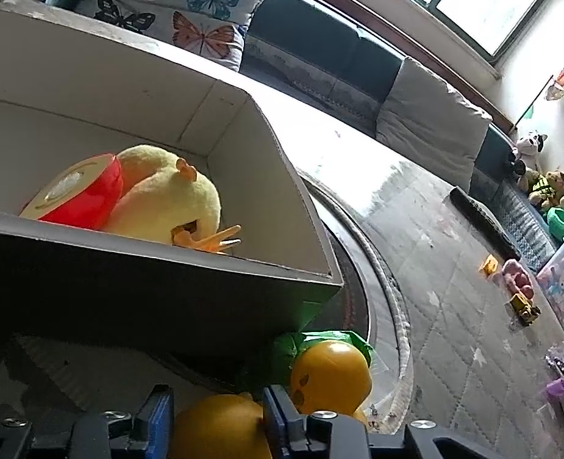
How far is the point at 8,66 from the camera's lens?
248mm

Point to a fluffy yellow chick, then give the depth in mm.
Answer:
[167, 200], 210 mm

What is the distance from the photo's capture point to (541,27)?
96.97 inches

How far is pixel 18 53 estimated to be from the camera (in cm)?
24.6

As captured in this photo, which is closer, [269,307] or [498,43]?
[269,307]

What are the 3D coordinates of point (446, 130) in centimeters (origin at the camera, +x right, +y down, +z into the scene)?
(77.8, -47.8, 202.2)

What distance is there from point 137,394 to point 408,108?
6.603 feet

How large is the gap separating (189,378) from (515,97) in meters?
2.995

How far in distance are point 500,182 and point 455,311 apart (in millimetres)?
2184

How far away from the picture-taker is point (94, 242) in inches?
5.55

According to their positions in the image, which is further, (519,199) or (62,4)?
(519,199)

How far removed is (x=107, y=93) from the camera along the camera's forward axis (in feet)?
0.956

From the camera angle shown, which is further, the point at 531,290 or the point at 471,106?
the point at 471,106

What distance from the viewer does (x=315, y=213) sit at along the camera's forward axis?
24.4 centimetres

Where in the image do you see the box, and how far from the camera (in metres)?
[21, 279], 0.141 metres

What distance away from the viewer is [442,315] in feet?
1.310

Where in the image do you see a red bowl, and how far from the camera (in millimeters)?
(82, 197), 181 millimeters

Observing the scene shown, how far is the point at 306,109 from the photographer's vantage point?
1.976 ft

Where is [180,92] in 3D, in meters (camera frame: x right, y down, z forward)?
(-0.070, -0.099, 0.310)

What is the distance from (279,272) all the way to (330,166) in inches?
12.79
